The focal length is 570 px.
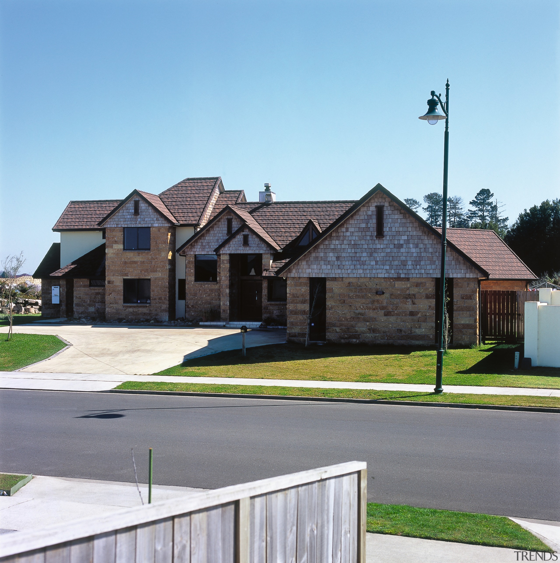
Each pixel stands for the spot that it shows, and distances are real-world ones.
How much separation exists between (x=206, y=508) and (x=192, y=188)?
37081 millimetres

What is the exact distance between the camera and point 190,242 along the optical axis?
34625 millimetres

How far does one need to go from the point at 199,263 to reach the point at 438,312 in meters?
16.2

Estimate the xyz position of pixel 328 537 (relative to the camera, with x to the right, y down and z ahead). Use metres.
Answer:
(0.36, 1.92, 4.27)

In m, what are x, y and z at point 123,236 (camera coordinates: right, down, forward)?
(-9.87, -2.87, 35.97)

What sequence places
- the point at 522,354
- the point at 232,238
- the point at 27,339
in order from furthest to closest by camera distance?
the point at 232,238 → the point at 27,339 → the point at 522,354

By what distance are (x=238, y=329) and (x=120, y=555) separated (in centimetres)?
2797

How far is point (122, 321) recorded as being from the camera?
35.7 meters

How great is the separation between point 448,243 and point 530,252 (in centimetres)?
4373

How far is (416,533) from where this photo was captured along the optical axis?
622 centimetres

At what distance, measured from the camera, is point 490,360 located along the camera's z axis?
797 inches

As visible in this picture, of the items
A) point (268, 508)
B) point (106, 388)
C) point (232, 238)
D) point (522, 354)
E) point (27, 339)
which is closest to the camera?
point (268, 508)

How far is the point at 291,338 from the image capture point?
24.7m

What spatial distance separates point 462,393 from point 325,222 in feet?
69.7

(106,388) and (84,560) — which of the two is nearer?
(84,560)

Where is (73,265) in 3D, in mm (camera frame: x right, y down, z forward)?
(-13900, -1061, 38344)

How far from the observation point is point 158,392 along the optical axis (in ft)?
52.6

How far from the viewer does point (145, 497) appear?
24.6ft

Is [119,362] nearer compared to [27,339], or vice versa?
[119,362]

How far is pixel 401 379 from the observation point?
17.8m

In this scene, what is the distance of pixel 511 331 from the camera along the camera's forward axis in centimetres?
2484

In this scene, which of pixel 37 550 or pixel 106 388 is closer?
pixel 37 550

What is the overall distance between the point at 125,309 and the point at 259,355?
1631 centimetres
